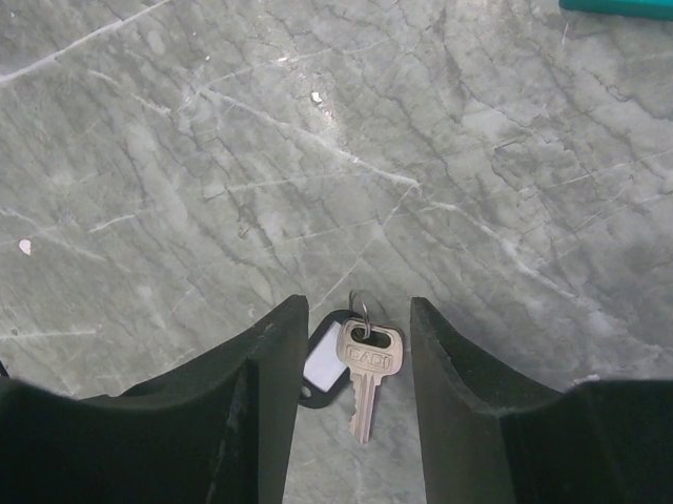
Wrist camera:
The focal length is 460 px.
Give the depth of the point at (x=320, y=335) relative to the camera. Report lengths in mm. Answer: About 177 mm
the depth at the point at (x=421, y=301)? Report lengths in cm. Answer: About 13.8 cm
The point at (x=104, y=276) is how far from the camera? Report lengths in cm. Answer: About 22.5 cm
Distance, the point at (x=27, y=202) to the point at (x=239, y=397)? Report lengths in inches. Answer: About 8.5 in
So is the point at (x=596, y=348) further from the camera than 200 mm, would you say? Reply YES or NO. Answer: NO
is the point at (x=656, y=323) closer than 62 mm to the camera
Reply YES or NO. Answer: NO
